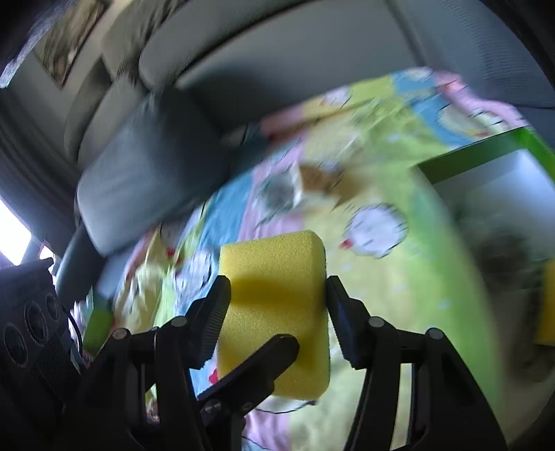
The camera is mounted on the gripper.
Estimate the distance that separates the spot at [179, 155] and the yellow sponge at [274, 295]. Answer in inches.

18.4 inches

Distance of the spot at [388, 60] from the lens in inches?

14.7 inches

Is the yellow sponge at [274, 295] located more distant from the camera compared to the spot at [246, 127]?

Nope

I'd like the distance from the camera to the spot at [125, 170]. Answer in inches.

18.9 inches

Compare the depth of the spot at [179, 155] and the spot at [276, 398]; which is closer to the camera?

The spot at [276, 398]

